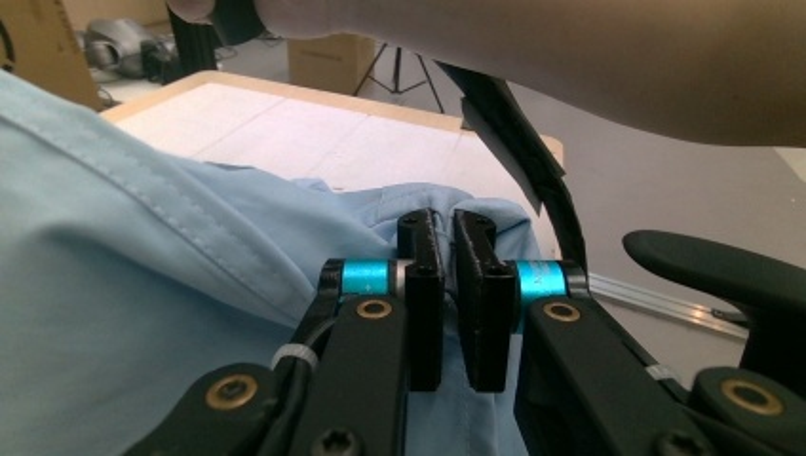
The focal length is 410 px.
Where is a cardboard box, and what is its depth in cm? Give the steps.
Pixel: (327, 61)
Edges: (289, 64), (369, 64)
Span in the image = 369 - 289 = 80 px
Physical span ≈ 45.3 cm
Depth = focal length * physical span / span in the image = 410 * 45.3 / 80 = 232.2 cm
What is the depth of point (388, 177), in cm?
43.0
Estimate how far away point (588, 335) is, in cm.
6.6
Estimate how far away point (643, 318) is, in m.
1.088
